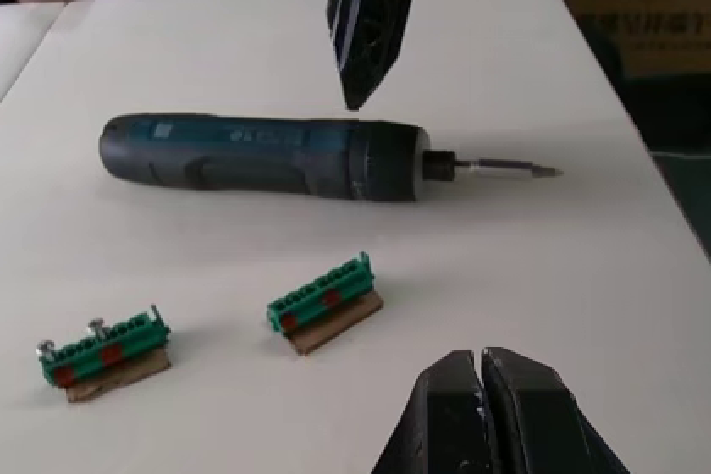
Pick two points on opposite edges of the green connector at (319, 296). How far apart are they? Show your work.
Actual span ≈ 4.6 cm
Endpoints: (272, 323), (370, 269)
Span in the image = √((370 - 272)² + (323 - 269)²) = 112 px
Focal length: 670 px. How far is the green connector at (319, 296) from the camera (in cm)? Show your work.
Distance = focal length × actual span / span in the image = 670 × 4.6 / 112 = 27.5 cm
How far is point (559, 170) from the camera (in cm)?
33.8
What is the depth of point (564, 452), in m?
0.068
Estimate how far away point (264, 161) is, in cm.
32.2
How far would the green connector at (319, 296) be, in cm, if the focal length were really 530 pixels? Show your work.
Distance = focal length × actual span / span in the image = 530 × 4.6 / 112 = 21.8 cm
